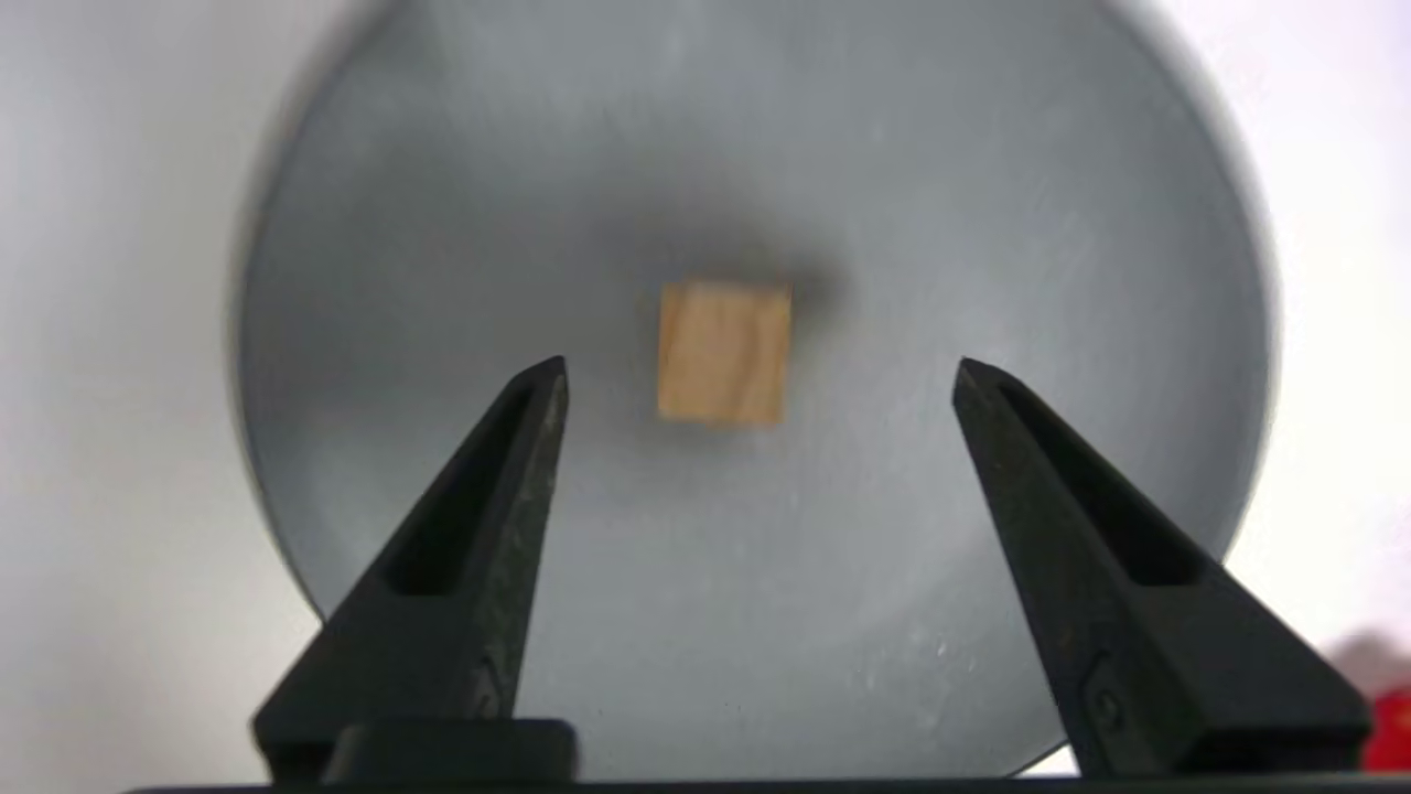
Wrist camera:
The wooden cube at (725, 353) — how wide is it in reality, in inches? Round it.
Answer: Around 1 in, I'd say.
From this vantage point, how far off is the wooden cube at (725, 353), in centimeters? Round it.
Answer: About 16 cm from the camera.
